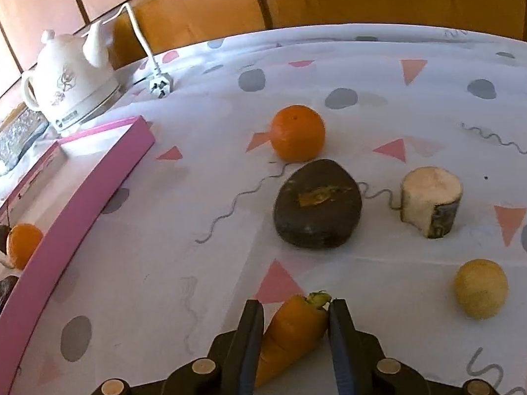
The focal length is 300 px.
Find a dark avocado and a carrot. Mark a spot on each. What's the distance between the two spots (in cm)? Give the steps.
Dark avocado: pixel (319, 202), depth ≈ 14.9 cm
Carrot: pixel (297, 329), depth ≈ 11.0 cm
Offset across the image ≈ 5.2 cm
Depth offset = 14.9 − 11.0 = 3.9 cm
Straight-line distance = √(offset across the image² + depth offset²) = √(5.2² + 3.9²) = 6.5 cm
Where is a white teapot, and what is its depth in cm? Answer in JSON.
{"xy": [72, 79], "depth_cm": 33.8}
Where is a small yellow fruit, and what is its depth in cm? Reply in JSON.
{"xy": [480, 280], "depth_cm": 10.8}
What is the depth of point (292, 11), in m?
0.356
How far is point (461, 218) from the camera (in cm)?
15.2
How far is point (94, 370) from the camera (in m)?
0.125
